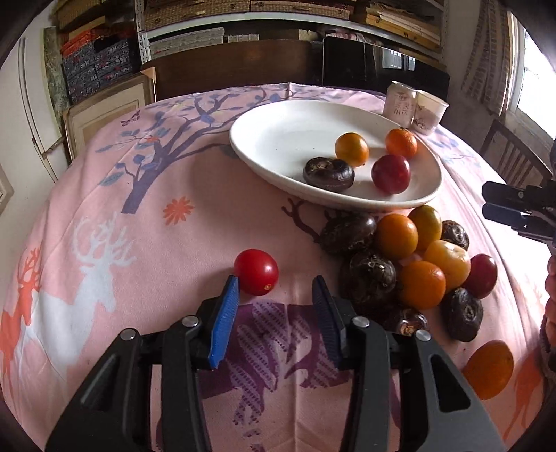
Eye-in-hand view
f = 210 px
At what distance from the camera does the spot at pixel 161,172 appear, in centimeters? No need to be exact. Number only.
23
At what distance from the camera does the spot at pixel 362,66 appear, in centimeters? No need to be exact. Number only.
179
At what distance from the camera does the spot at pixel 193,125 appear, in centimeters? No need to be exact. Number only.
31
